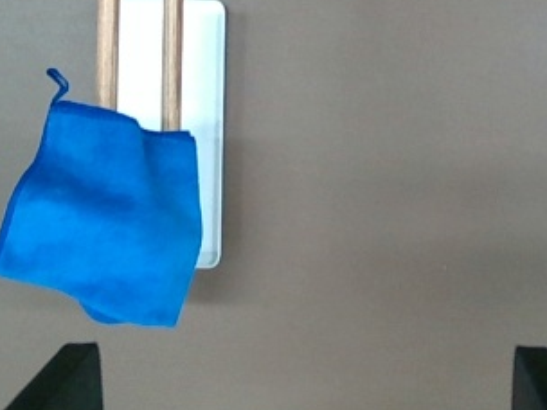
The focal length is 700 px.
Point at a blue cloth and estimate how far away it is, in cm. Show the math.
Position in the image: (103, 214)
Opposite edges: (22, 177), (200, 235)
Size in the image = sqrt((200 - 22)^2 + (235 - 177)^2) = 187 px
Actual size: about 13.0 cm
Depth = focal length * actual size / size in the image = 700 * 13.0 / 187 = 48.7 cm
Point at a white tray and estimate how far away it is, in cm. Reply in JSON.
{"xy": [139, 17], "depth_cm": 61.5}
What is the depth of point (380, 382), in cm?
66.0
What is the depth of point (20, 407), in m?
0.122
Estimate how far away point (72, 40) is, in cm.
61.9
